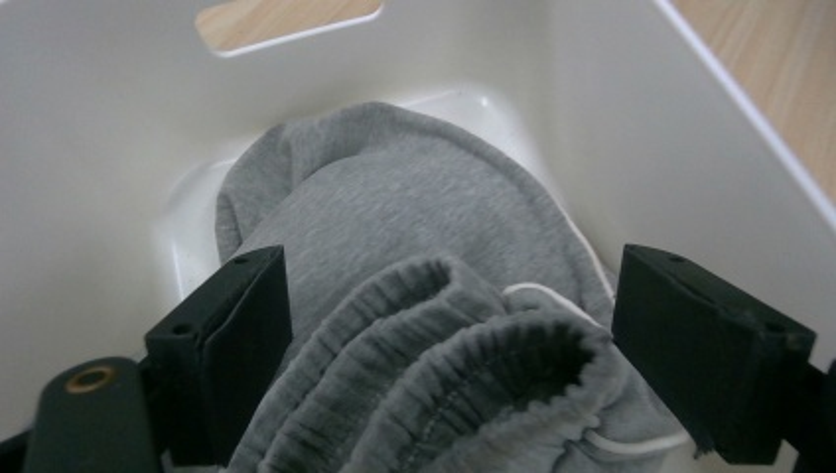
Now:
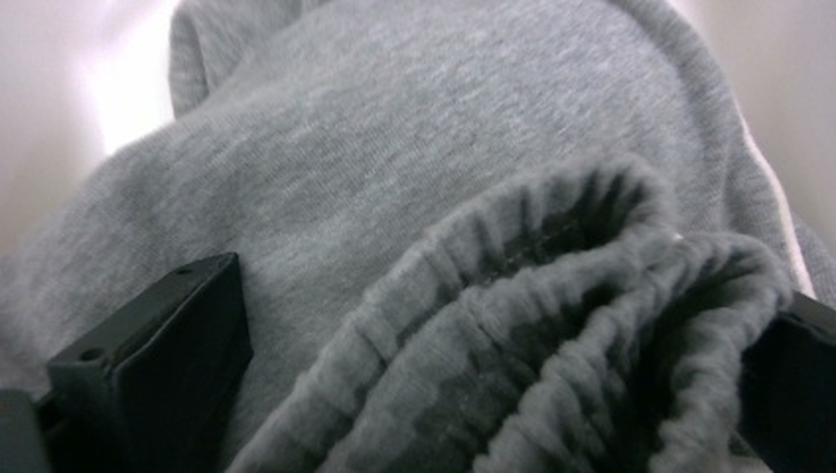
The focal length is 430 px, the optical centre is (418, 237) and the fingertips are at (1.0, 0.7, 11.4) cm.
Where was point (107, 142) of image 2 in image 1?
[178, 278]
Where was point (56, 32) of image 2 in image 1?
[140, 209]
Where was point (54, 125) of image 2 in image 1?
[144, 270]
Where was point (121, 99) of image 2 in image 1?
[183, 247]
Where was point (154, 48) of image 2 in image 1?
[201, 210]
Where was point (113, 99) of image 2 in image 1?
[178, 247]
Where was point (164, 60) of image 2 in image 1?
[212, 219]
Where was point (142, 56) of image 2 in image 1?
[194, 216]
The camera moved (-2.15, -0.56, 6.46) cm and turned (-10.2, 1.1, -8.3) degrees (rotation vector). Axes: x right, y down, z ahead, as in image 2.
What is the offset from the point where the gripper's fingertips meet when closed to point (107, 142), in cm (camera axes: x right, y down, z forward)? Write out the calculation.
Match in image 1: (178, 278)
Lens distortion: small
Corrected for the turn = (178, 278) rotated by (10.2, -1.1, 8.3) degrees = (168, 165)
Parallax in x = 168 − 107 = 61 px
Pixels from centre = 168 − 418 = -250 px
Depth = (focal length × move right − pixels from centre × move ahead) / parallax = (430 × (-2.15) − (-250) × 6.46) / 61 = (-924.5 − (-1615)) / 61 = 690.5 / 61 = 11.3 cm
Right of the camera = (x − centre x) × depth / focal length = (107 − 418) × 11.3 / 430 = -8.2 cm
Down from the camera = (y − centre y) × depth / focal length = (142 − 237) × 11.3 / 430 = -2.5 cm
Offset = (right, down, depth) − fingertips = (-8.2, -2.5, 11.3) − (1.0, 0.7, 11.4) = (-9.2, -3.2, -0.1) cm
Between the fingers? no
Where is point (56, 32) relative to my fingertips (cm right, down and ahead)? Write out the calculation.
Match in image 1: (140, 209)
Lens distortion: small
Corrected for the turn = (140, 209) rotated by (10.2, -1.1, 8.3) degrees = (131, 87)
Parallax in x = 131 − 56 = 75 px
Pixels from centre = 131 − 418 = -287 px
Depth = (focal length × move right − pixels from centre × move ahead) / parallax = (430 × (-2.15) − (-287) × 6.46) / 75 = (-924.5 − (-1854.02)) / 75 = 929.52 / 75 = 12.4 cm
Right of the camera ≈ -10.6 cm
Down from the camera ≈ -5.9 cm
Offset = (right, down, depth) − fingertips = (-10.6, -5.9, 12.4) − (1.0, 0.7, 11.4) = (-11.6, -6.6, 1.0) cm
Between the fingers? no
